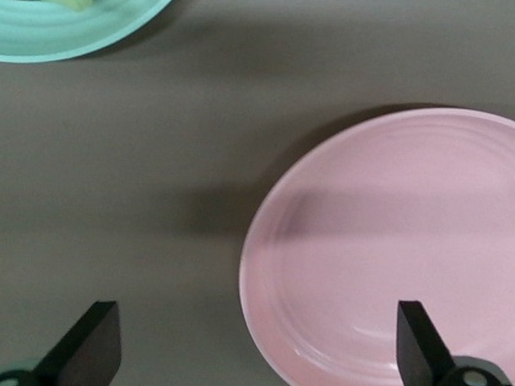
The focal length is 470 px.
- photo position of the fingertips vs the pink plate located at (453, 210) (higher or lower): lower
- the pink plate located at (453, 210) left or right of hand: right
